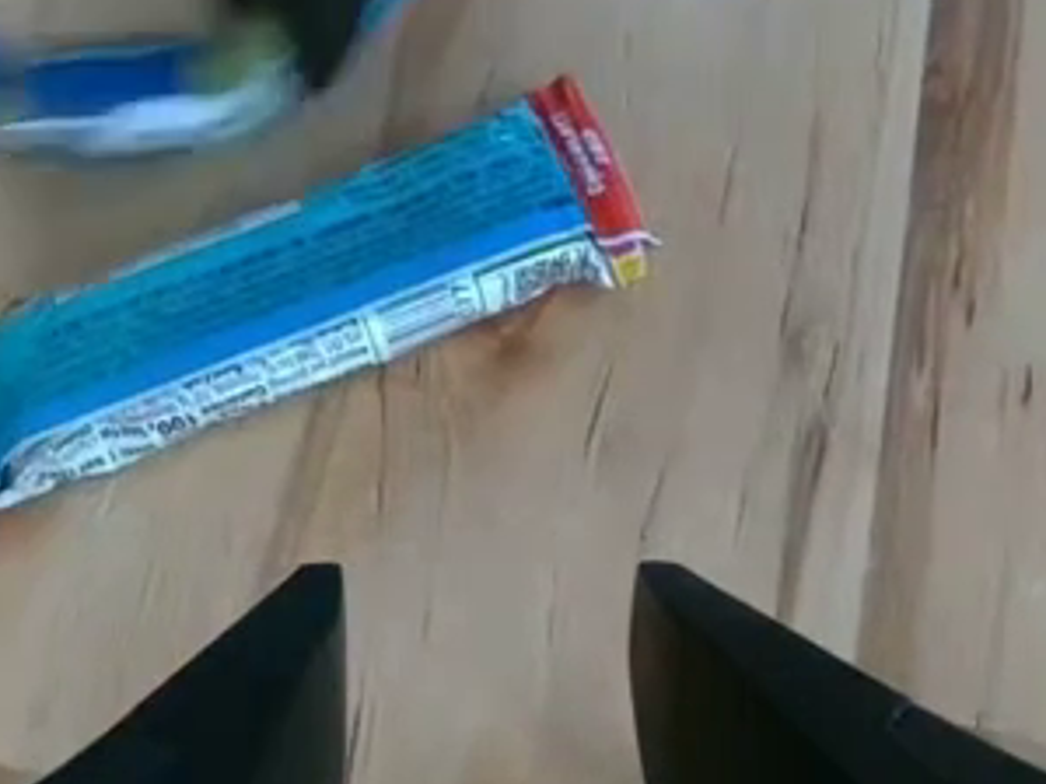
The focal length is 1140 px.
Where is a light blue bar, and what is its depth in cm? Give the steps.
Position in the image: (288, 299)
Edge pixels: (242, 217), (313, 385)
Apparent size = sqrt((313 - 242)^2 + (385 - 217)^2) = 182 px
Physical size: about 3.2 cm
Distance from the camera = focal length * physical size / apparent size = 1140 * 3.2 / 182 = 20.0 cm
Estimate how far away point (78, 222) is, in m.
0.222
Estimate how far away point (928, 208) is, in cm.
20.1
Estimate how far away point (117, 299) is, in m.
0.190
